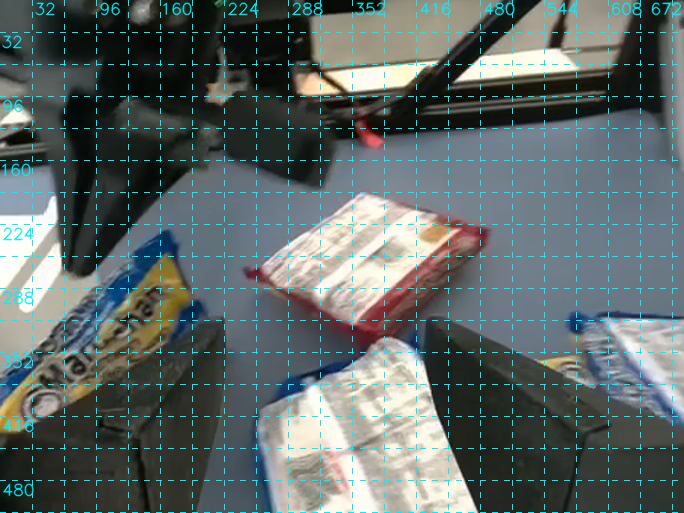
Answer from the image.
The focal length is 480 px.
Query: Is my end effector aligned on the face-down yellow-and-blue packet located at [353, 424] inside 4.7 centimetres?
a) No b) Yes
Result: a
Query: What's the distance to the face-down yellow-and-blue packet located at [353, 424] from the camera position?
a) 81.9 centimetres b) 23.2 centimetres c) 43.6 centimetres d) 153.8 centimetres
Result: b
